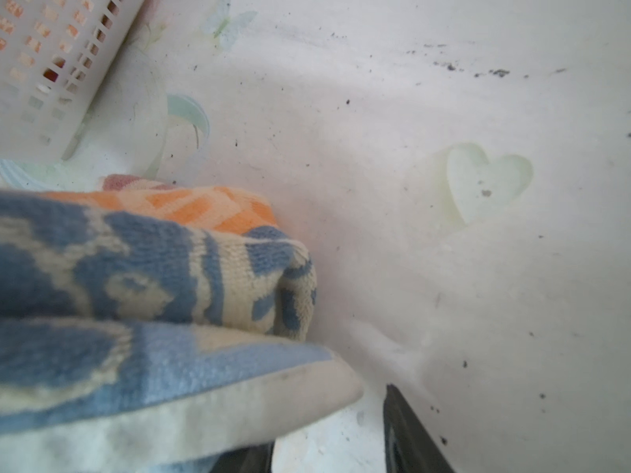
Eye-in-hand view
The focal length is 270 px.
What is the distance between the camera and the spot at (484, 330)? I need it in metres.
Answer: 0.100
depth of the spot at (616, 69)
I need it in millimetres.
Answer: 102
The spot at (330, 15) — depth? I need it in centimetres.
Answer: 16.2
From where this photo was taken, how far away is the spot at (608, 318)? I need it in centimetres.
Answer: 8.7
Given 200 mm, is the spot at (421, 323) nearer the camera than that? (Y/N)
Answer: Y
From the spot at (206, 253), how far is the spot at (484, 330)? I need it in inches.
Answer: 4.1
